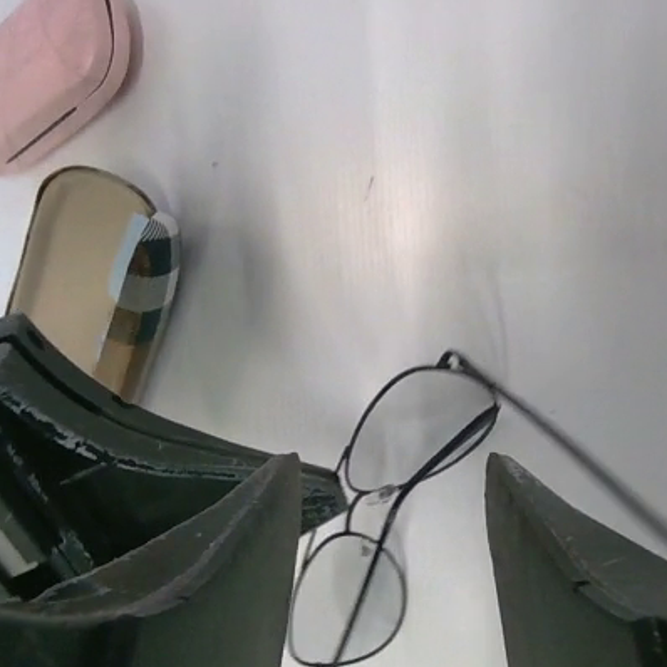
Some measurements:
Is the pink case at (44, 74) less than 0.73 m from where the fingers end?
yes
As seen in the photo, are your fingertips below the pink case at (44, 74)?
yes
